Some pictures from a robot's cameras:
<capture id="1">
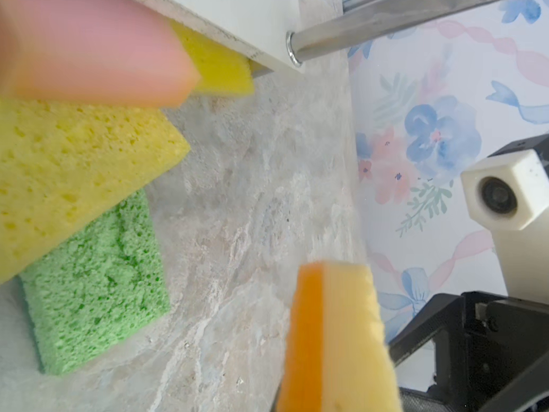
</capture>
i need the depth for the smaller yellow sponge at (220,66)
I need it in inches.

Around 12.3 inches

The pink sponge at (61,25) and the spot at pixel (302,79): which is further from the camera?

The spot at pixel (302,79)

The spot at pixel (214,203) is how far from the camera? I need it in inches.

Around 12.7 inches

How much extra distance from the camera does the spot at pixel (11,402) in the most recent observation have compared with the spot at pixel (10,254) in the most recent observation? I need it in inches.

Around 1.7 inches

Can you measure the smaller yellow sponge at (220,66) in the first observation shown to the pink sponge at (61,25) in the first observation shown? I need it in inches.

Around 6.0 inches

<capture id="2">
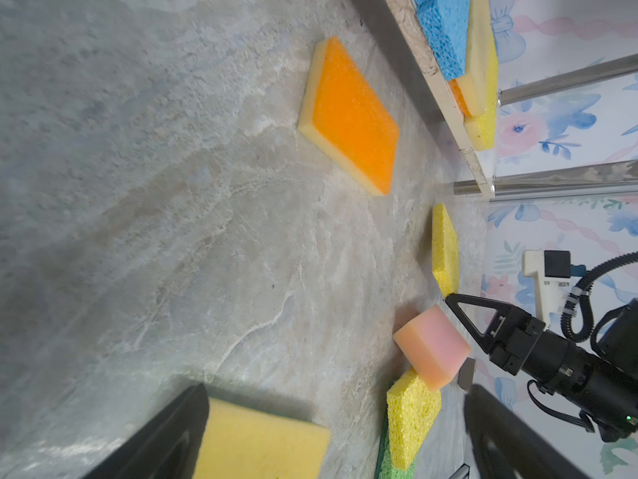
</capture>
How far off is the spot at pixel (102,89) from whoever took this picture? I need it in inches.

Around 4.7 inches

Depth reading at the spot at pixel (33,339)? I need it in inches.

Around 4.1 inches

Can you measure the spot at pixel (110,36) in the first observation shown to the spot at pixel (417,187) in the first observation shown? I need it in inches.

Around 23.5 inches

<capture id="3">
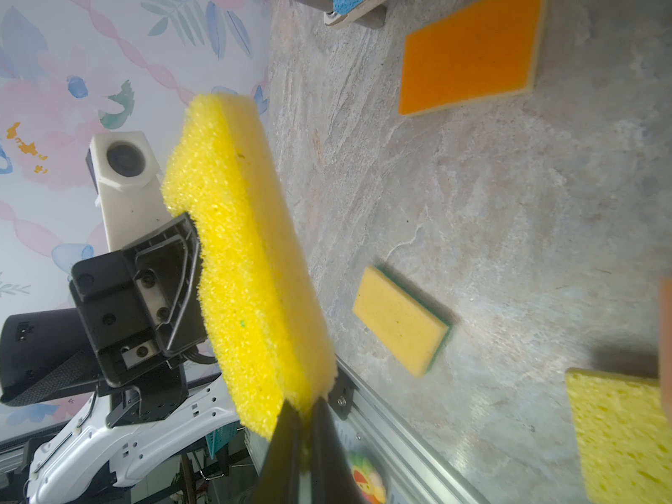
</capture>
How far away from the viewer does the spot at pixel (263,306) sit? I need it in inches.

Around 3.3 inches

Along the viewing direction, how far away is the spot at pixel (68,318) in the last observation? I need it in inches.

Around 7.4 inches

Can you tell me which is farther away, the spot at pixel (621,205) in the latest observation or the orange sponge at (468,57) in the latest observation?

The orange sponge at (468,57) in the latest observation

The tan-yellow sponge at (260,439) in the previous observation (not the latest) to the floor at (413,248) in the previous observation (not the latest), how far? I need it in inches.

Around 11.1 inches

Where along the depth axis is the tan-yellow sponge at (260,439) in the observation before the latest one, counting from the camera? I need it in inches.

Around 6.1 inches

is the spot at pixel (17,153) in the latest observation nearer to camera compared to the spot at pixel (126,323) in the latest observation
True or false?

False

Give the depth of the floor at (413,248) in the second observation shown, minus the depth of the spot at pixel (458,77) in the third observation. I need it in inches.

4.1 inches

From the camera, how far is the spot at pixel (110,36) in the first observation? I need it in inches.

Around 7.5 inches

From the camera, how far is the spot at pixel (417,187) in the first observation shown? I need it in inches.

Around 26.1 inches

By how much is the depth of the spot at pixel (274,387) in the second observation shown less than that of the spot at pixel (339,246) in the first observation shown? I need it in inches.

13.9 inches

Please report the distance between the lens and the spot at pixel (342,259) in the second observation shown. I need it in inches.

Around 9.6 inches

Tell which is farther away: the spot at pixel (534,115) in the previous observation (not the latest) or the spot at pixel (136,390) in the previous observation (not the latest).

The spot at pixel (534,115) in the previous observation (not the latest)

